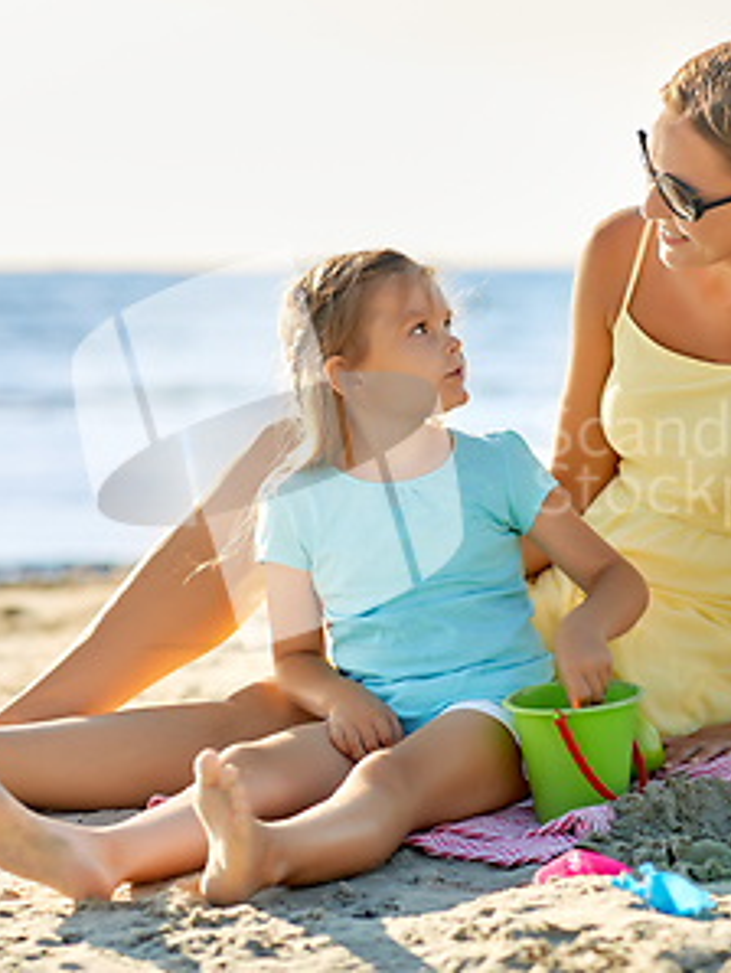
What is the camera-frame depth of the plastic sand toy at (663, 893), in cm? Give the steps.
Opposite edges: (612, 881), (715, 907)
Actual size across the view ~ 17.1 cm
Size in the image = sqrt((715 - 612)**2 + (907 - 881)**2) = 106 px
Focal length ~ 1400 px
Depth = focal length * actual size / size in the image = 1400 * 17.1 / 106 = 225.8 cm
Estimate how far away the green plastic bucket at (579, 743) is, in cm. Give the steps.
Opposite edges: (549, 682), (549, 821)
Actual size across the view ~ 27.7 cm
Size in the image = 821 - 682 = 139 px
Depth = focal length * actual size / size in the image = 1400 * 27.7 / 139 = 279.0 cm
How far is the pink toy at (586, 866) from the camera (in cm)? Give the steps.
Opposite edges: (532, 877), (629, 868)
Actual size across the view ~ 17.4 cm
Size in the image = sqrt((629 - 532)**2 + (877 - 868)**2) = 97 px
Depth = focal length * actual size / size in the image = 1400 * 17.4 / 97 = 251.1 cm
